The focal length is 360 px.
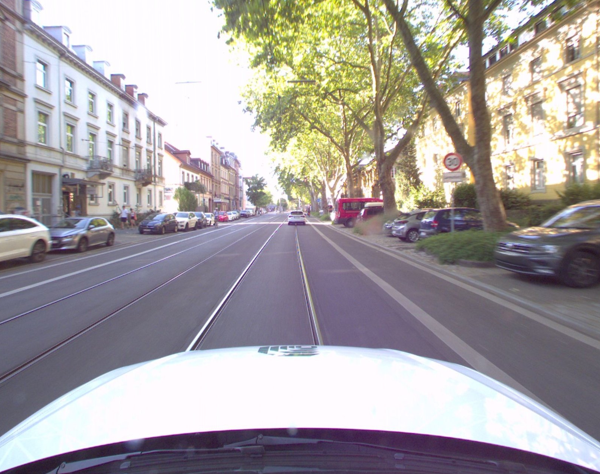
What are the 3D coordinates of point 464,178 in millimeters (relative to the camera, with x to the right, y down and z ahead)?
(5052, -1822, 11366)

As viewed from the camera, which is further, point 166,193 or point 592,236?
point 166,193

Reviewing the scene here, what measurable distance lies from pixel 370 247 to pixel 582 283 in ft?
27.7

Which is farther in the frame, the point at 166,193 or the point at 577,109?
the point at 166,193

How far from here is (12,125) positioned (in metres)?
18.4

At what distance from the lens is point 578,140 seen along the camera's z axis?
21.6 meters

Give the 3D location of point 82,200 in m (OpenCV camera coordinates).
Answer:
(-16.01, -2.66, 25.60)

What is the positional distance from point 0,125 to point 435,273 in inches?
852

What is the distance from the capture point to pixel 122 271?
930 cm

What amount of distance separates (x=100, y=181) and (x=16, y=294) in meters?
24.4

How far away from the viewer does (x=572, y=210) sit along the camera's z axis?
8.29 metres

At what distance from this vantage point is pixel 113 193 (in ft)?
100.0

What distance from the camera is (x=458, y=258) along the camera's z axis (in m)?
10.3

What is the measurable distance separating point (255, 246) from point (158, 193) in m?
30.5

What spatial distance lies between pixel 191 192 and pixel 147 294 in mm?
46228

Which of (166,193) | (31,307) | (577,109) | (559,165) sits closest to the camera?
(31,307)

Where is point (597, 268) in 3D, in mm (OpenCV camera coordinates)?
(5693, 574, 7324)

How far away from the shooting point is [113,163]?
99.2ft

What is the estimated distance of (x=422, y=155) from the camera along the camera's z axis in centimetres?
4574

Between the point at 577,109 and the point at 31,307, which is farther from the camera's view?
the point at 577,109

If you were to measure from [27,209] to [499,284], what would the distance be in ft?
76.0

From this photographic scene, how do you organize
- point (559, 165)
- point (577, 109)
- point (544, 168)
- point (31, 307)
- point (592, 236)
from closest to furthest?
point (31, 307)
point (592, 236)
point (577, 109)
point (559, 165)
point (544, 168)

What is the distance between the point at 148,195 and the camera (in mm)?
39023
